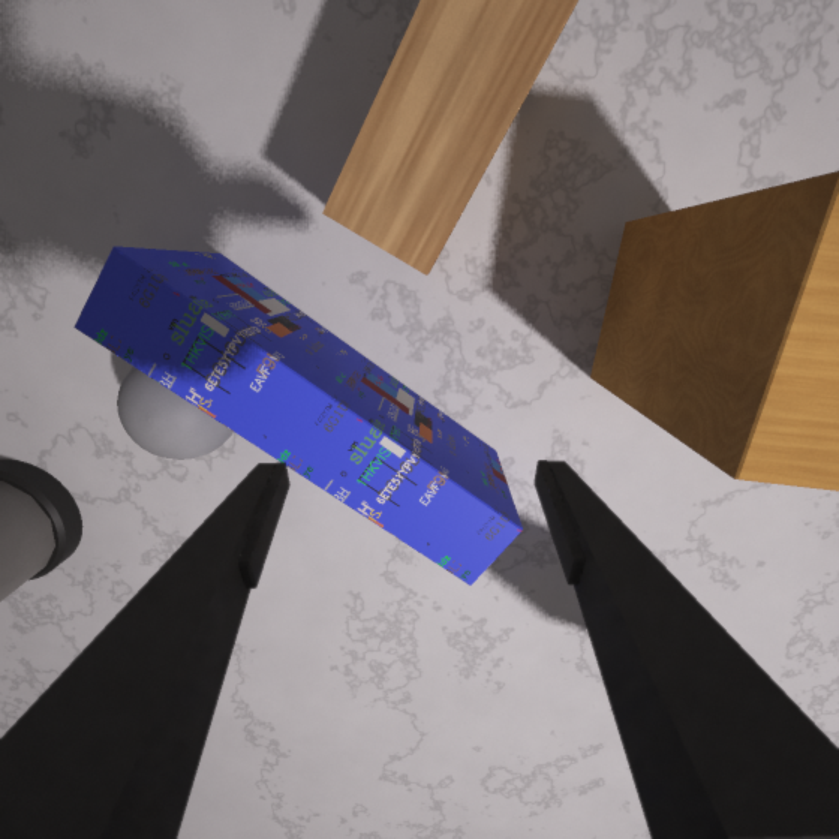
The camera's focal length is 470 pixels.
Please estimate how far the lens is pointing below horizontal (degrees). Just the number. 72
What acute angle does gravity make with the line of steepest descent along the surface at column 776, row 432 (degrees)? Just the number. 90
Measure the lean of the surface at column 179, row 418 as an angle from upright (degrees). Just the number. 66
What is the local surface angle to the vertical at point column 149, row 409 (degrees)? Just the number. 80
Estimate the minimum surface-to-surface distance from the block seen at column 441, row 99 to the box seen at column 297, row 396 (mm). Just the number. 60
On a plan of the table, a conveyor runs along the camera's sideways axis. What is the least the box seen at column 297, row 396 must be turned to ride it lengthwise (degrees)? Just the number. 36
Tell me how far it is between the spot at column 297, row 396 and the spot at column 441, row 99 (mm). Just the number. 130
